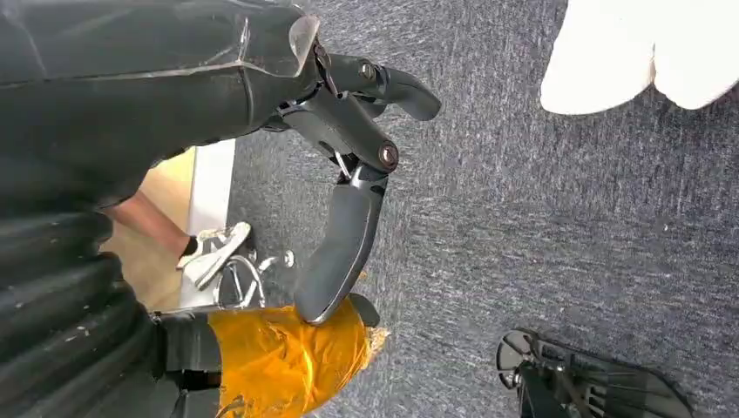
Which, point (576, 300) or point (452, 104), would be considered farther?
point (452, 104)

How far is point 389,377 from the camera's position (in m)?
0.762

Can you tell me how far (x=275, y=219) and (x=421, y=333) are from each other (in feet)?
2.003

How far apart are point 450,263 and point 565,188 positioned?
22.7 cm

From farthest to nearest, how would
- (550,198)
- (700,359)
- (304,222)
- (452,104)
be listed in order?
(304,222), (452,104), (550,198), (700,359)

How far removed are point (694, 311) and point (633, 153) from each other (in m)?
0.202

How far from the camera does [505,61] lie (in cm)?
63.3

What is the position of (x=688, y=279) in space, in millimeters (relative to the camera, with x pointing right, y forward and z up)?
(379, 443, -81)

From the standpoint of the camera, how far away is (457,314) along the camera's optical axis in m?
0.661

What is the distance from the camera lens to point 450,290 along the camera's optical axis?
67.3cm

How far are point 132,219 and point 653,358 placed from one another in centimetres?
117.7

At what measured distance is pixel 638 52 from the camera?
1.129 feet

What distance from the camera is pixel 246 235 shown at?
118.6 centimetres

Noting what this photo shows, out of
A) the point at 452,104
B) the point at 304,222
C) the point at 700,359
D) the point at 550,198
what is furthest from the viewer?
the point at 304,222

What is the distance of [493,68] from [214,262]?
3.082 feet

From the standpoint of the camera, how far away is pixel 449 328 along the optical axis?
2.199 feet

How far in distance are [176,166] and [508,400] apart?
1260 millimetres

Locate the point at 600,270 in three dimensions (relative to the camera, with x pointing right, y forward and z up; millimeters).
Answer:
(314, 508, -80)

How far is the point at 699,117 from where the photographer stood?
1.459 ft

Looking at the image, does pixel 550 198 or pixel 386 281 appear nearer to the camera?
pixel 550 198

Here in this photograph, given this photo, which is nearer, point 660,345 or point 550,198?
point 660,345

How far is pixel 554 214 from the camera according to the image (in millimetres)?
556

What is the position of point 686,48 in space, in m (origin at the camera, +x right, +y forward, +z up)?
(0.262, 0.309, 0.134)
